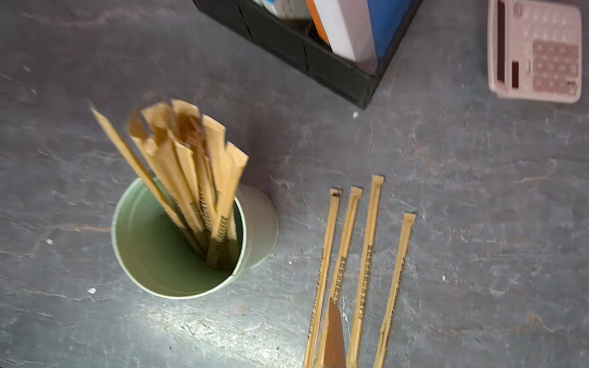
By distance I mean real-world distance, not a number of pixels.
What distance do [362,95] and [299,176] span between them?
124mm

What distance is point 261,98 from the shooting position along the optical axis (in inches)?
17.07

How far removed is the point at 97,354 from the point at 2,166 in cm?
25.7

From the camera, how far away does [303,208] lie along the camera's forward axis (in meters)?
0.412

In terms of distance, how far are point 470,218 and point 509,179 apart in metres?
0.072

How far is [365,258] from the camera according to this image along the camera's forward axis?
0.393 metres

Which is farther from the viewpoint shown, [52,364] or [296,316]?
[52,364]

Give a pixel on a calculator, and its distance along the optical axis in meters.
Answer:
[535, 44], 0.375 meters

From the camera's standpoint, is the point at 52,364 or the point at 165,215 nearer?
the point at 165,215

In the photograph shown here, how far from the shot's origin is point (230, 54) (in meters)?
0.445

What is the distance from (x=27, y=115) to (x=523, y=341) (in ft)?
2.319

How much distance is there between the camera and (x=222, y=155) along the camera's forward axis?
22.4 cm

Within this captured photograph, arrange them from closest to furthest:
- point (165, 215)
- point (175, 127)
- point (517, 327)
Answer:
1. point (175, 127)
2. point (165, 215)
3. point (517, 327)

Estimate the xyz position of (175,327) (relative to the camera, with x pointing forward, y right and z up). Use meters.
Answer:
(0.415, -0.151, -0.175)

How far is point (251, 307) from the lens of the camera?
1.331 feet

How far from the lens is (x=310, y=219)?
0.409m

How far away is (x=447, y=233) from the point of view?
385mm

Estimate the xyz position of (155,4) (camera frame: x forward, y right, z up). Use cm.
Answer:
(46.3, -17.7, 21.6)
